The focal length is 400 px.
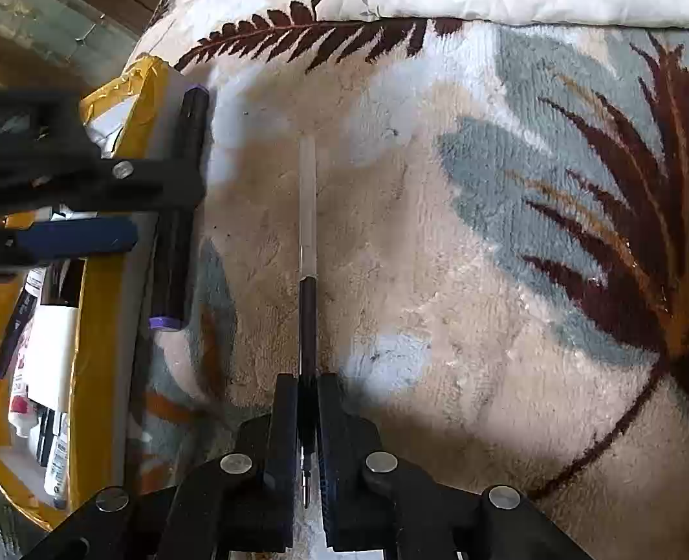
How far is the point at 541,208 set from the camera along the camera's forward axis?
98 millimetres

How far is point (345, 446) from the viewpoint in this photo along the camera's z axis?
86 mm

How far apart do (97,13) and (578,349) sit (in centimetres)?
167.4

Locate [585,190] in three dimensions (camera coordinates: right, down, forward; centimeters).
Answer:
(6.6, -2.4, 9.2)

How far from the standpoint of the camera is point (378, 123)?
0.135m

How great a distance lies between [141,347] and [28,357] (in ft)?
0.265

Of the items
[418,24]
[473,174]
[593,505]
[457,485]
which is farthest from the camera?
[418,24]

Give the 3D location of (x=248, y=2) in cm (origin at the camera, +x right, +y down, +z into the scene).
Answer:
(-6.1, -19.3, 22.1)

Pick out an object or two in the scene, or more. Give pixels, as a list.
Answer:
- clear pen (308,232)

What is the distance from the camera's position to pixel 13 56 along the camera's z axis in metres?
1.139

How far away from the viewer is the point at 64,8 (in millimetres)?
958

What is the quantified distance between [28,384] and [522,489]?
0.796 ft

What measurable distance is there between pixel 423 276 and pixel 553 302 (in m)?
0.038

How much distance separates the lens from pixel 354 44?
0.154 meters

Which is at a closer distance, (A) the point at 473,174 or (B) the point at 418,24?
(A) the point at 473,174

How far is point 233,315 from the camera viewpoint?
0.152 m

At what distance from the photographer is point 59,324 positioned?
16.7 cm

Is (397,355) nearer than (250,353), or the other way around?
(397,355)
